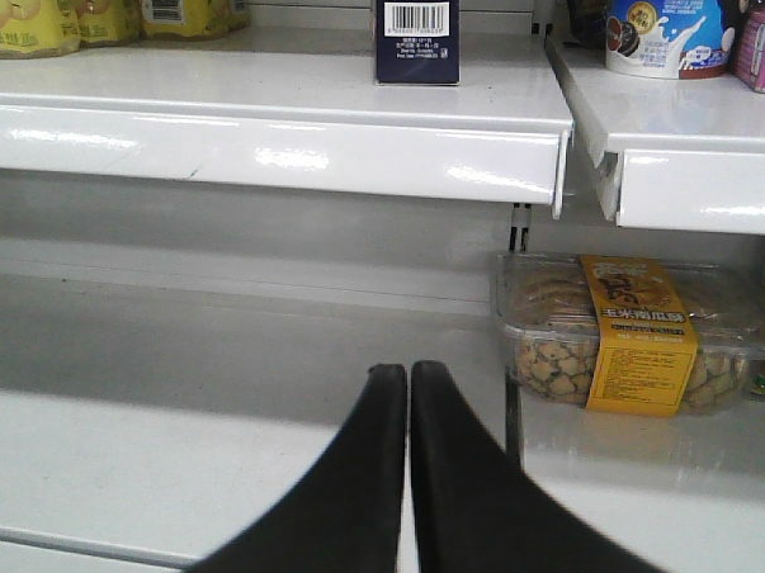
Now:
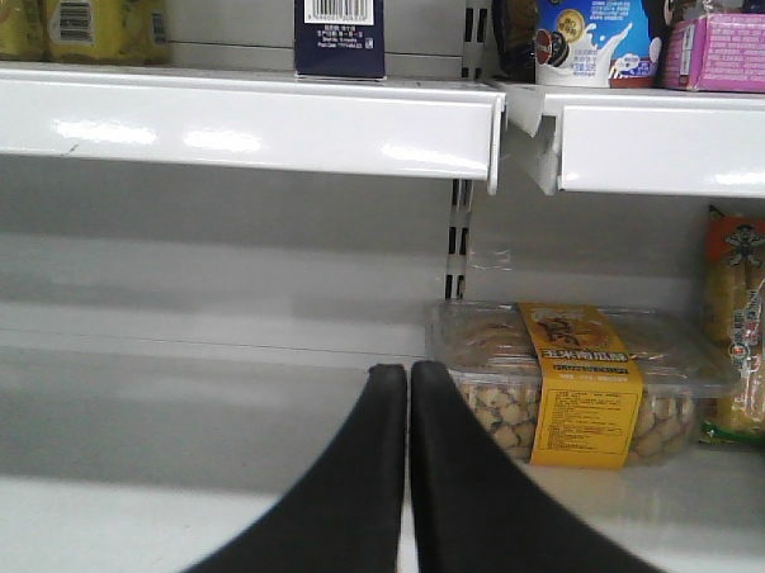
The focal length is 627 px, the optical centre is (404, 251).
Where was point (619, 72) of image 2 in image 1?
[690, 64]
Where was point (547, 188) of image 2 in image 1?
[607, 213]
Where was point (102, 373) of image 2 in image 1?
[198, 310]
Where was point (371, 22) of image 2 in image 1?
[446, 33]
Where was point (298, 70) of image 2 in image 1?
[378, 78]
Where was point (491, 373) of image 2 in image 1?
[551, 330]
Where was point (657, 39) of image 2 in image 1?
[731, 29]
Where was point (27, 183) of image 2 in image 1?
hidden
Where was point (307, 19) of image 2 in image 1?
[387, 32]
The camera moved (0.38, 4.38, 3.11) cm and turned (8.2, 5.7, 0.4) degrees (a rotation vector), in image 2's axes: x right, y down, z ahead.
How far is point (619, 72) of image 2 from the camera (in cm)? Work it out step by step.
In image 1: (690, 64)
Lens distortion: small
With the camera's turn undone = (690, 64) rotated by (-8.2, -5.7, -0.4) degrees = (609, 162)
Disparity in y = 162 − 72 = 90 px
Pixels from centre = 162 − 251 = -89 px
Depth = (focal length × move down − pixels from centre × move ahead) ÷ disparity = (627 × 4.38 − (-89) × 3.11) ÷ 90 = (2746.26 − (-276.79)) ÷ 90 = 3023.05 ÷ 90 = 33.6 cm
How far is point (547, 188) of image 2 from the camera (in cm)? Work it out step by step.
In image 1: (607, 213)
Lens distortion: small
With the camera's turn undone = (607, 213) rotated by (-8.2, -5.7, -0.4) degrees = (540, 302)
Disparity in y = 302 − 188 = 114 px
Pixels from centre = 302 − 251 = 51 px
Depth = (focal length × move down − pixels from centre × move ahead) ÷ disparity = (627 × 4.38 − 51 × 3.11) ÷ 114 = (2746.26 − 158.61) ÷ 114 = 2587.65 ÷ 114 = 22.7 cm
